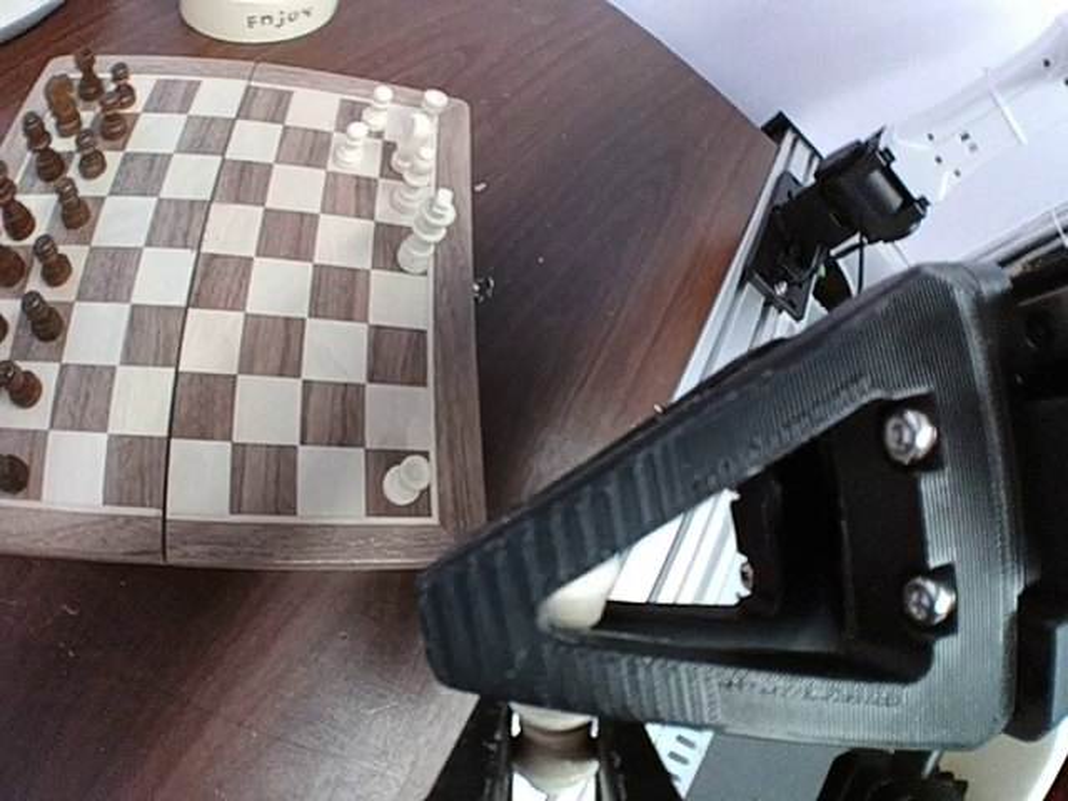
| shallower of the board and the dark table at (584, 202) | the board |
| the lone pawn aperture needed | 1.7 centimetres |
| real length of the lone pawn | 2.5 centimetres |
